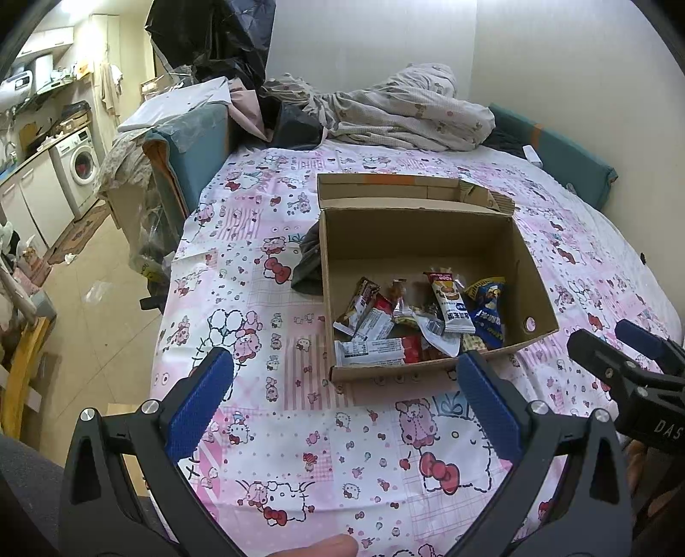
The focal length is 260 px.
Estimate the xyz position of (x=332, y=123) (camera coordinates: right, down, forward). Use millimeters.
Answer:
(-49, -652, 1003)

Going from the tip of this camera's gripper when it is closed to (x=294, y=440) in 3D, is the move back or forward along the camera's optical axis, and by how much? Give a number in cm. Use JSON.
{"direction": "forward", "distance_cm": 10.4}

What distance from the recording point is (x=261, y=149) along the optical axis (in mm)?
830

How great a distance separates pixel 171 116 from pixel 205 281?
59.9 centimetres

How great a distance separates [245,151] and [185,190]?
0.46 meters

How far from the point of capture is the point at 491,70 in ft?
3.73

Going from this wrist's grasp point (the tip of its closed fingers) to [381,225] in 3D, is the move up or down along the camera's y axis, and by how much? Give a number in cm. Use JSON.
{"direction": "up", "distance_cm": 9.7}

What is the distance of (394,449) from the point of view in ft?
0.76

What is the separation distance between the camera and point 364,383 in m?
0.29

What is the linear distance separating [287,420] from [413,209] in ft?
0.93

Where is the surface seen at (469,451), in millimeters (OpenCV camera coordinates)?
(140, 198, 222)

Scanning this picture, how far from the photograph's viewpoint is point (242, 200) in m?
0.54

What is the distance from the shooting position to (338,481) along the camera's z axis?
203mm

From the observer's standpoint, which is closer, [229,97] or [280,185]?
[280,185]

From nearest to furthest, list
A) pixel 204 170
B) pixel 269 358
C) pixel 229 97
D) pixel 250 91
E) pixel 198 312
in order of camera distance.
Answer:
pixel 269 358
pixel 198 312
pixel 204 170
pixel 229 97
pixel 250 91

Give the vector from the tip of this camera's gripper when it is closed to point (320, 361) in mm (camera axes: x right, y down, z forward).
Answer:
(-29, 70, 176)

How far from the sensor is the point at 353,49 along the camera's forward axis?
46.31 inches

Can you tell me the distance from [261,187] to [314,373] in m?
0.46

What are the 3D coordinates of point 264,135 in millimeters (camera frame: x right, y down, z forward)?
(-292, -513, 844)

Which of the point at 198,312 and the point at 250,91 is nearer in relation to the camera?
the point at 198,312

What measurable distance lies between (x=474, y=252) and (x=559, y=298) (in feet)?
0.68

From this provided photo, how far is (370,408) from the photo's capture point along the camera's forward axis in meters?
0.27

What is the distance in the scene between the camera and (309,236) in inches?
16.13

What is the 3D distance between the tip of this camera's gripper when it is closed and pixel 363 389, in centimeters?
18.4

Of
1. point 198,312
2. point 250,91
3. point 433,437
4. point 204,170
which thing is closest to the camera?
point 433,437

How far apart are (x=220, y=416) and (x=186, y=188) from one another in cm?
44.9

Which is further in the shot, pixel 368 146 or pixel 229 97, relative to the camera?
pixel 368 146
